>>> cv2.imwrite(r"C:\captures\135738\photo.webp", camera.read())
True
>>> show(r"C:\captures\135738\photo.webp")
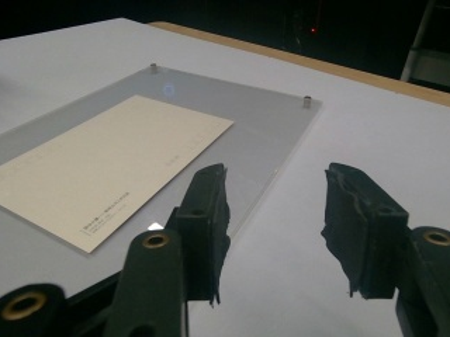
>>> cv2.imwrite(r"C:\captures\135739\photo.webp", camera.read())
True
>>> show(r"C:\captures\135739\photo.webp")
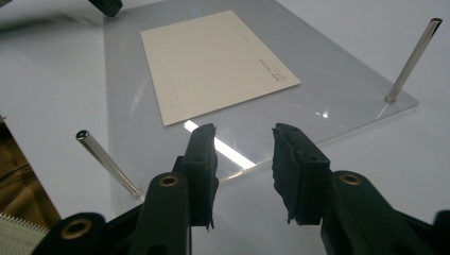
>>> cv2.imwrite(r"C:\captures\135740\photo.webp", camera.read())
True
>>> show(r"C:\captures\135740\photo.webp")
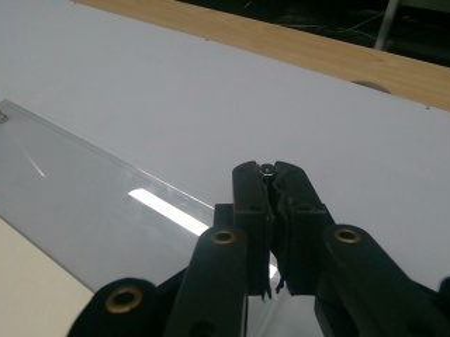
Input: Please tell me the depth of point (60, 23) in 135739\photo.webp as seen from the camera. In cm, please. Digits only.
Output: 34.7
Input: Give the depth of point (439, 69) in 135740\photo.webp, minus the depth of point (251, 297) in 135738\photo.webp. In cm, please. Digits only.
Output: 11.4
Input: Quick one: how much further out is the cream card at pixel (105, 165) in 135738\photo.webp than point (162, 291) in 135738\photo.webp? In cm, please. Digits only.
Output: 20.8
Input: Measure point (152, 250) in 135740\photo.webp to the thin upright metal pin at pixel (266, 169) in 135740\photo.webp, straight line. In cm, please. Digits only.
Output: 8.5
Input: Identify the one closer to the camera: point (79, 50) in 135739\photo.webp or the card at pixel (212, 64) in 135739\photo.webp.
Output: card at pixel (212, 64) in 135739\photo.webp
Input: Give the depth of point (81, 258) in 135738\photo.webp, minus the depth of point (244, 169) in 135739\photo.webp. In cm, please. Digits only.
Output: 2.5
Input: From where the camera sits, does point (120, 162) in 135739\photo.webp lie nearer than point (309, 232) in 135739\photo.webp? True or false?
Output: false
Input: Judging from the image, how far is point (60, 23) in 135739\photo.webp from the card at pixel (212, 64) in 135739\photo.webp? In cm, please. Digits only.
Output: 27.1
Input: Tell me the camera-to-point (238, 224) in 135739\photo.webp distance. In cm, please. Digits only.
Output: 14.2
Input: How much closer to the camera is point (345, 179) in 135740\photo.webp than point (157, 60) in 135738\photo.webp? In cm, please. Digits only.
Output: 28.9
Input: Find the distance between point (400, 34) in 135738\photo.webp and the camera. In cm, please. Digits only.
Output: 147.3
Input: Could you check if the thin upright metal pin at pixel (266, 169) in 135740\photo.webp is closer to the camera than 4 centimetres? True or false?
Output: false
